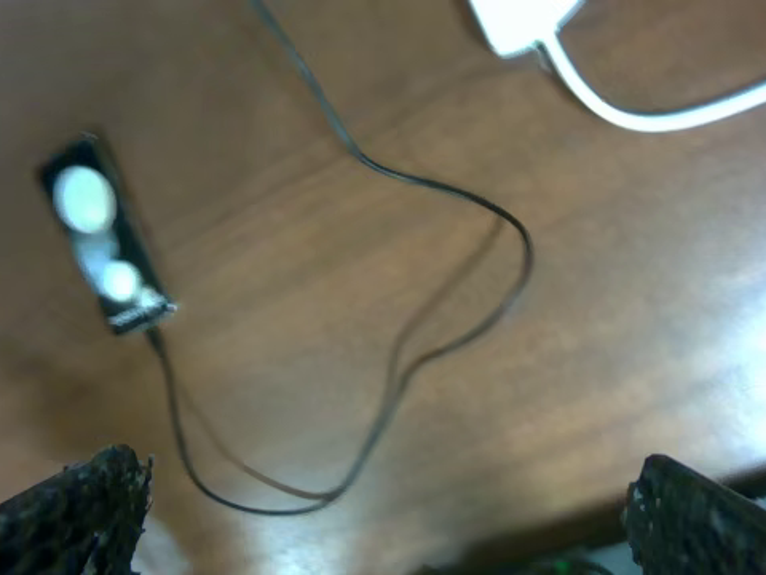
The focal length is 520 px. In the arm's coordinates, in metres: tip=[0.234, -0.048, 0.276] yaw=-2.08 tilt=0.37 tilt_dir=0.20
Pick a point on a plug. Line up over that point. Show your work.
Plug: pixel (519, 23)
Where the gripper would land: (495, 277)
Gap right in the picture ≈ 0.011 m
Gap up in the picture ≈ 0.163 m
Picture right, in the arm's axes = (cos(yaw), sin(yaw)) = (cos(-2.08), sin(-2.08)) = (-0.487, -0.873)
Picture up, in the arm's axes = (-sin(yaw), cos(yaw)) = (0.873, -0.487)
Move = gap right * picture right + gap up * picture up = 0.011 * (-0.487, -0.873) + 0.163 * (0.873, -0.487) = (0.137, -0.089) m
Target = tip + move = (0.234, -0.048) + (0.137, -0.089) = (0.371, -0.137) m
Length of the move = sqrt(0.137^2 + (-0.089)^2) = 0.163 m
Lined up already (within 0.02 m)? 0.163 >= 0.02, so no
